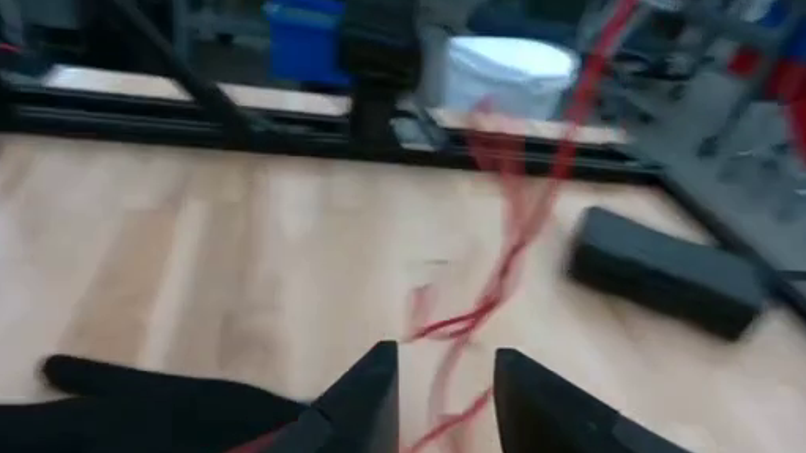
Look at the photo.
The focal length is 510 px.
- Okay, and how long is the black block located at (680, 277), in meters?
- 0.151 m.
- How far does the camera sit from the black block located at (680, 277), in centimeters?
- 41.1 cm.
